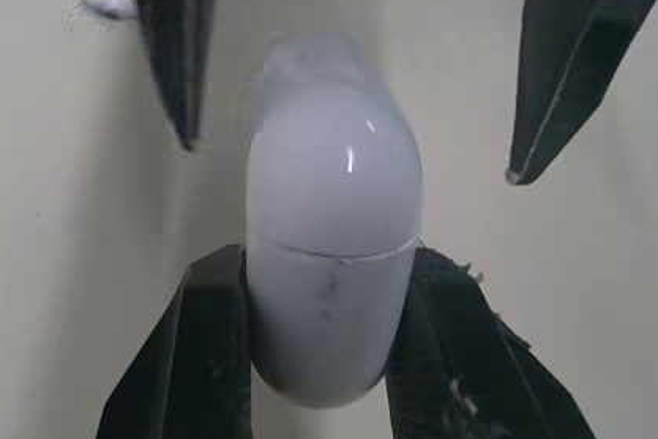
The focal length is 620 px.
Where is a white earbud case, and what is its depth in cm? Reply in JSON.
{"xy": [330, 239], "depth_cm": 6.6}
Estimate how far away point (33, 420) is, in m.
0.147
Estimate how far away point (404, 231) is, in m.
0.069
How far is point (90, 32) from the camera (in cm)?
21.7
